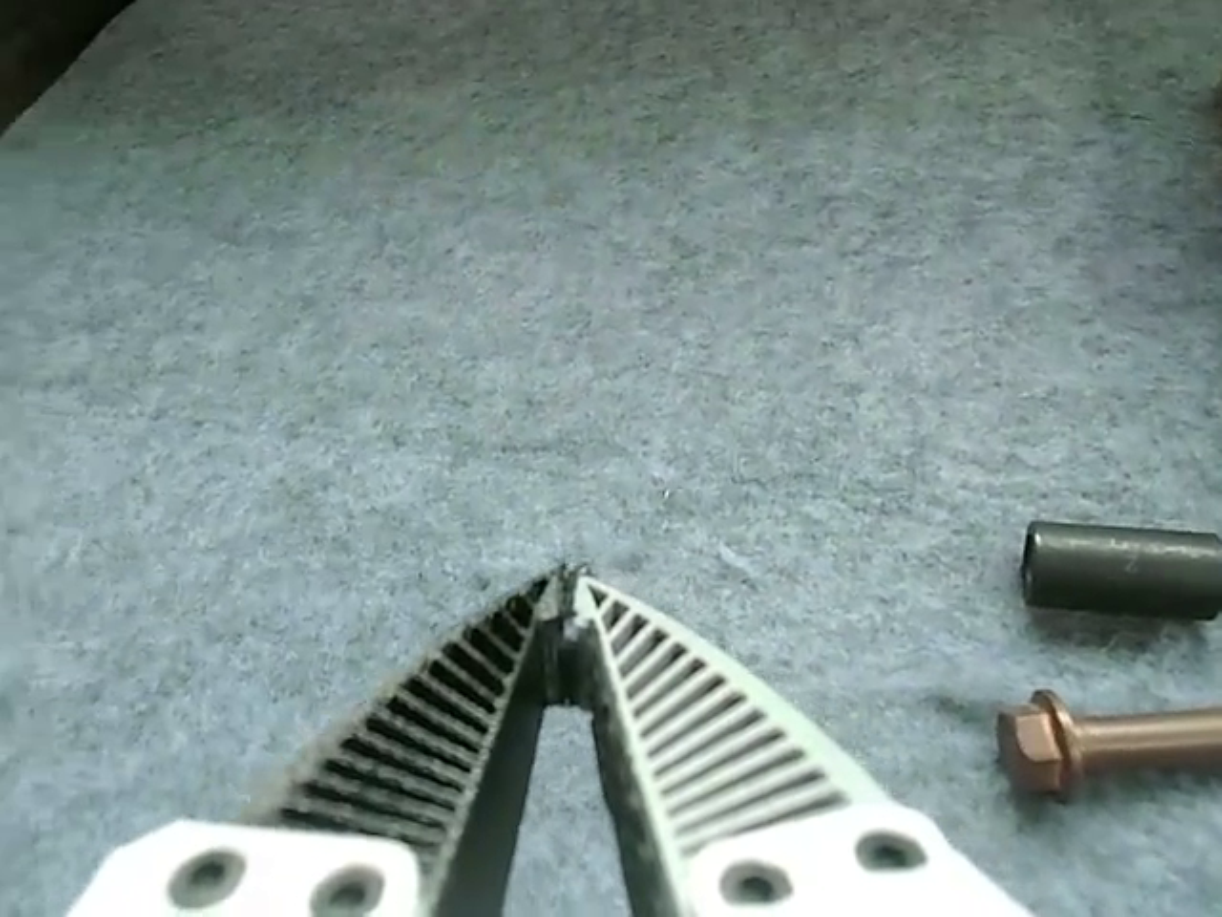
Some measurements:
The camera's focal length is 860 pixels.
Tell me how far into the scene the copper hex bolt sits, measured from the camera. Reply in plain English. From where the picture was taken, the copper hex bolt is about 6.2 inches away.
